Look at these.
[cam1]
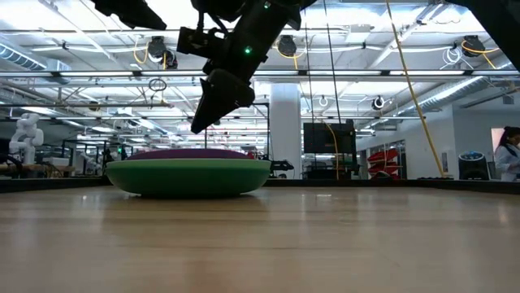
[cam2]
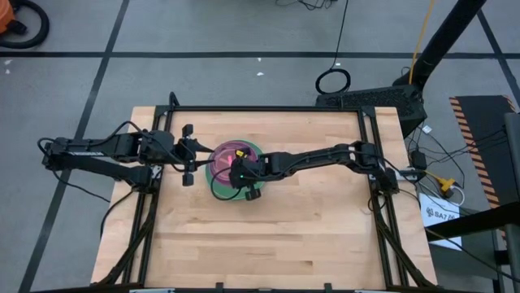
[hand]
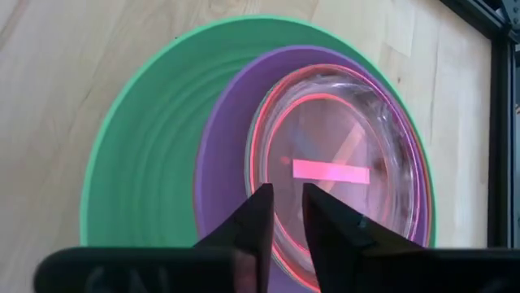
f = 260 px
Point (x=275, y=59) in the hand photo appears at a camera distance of 16.2 cm.
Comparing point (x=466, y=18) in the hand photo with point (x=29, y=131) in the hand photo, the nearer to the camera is point (x=29, y=131) in the hand photo.
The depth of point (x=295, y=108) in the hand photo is 17.3 cm.
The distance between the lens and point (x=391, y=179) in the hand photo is 20.3 cm.
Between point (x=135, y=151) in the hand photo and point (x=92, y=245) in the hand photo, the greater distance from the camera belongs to point (x=135, y=151) in the hand photo.
